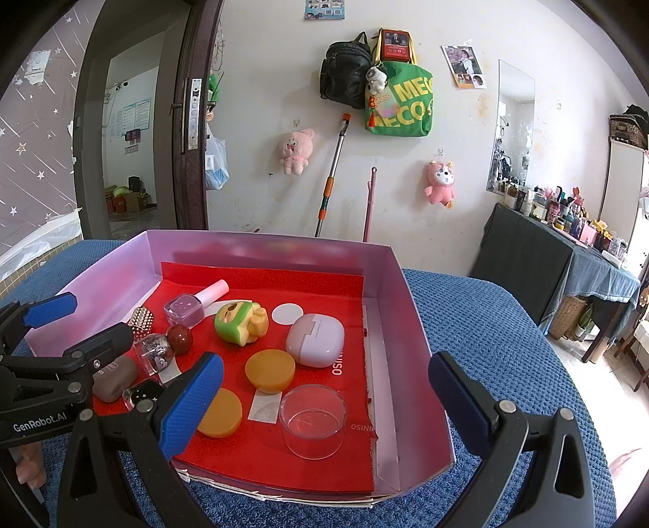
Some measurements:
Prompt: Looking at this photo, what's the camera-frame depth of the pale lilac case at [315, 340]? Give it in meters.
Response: 0.189 m.

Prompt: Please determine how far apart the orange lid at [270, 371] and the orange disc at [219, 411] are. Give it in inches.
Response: 1.9 in.

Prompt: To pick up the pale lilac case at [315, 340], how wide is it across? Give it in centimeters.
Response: 4.5 cm.

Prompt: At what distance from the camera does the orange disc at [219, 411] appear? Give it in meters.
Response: 0.134 m.

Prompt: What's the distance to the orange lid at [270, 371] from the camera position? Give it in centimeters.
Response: 16.8 cm.

